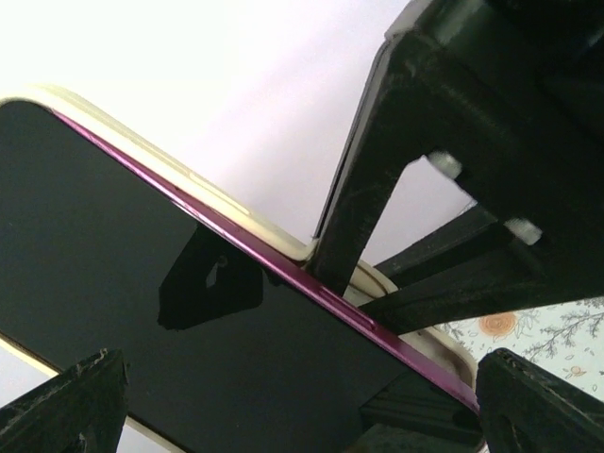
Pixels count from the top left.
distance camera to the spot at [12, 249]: 106 mm.
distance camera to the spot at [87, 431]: 80 mm.
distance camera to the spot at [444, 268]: 110 mm.
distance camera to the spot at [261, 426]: 121 mm.
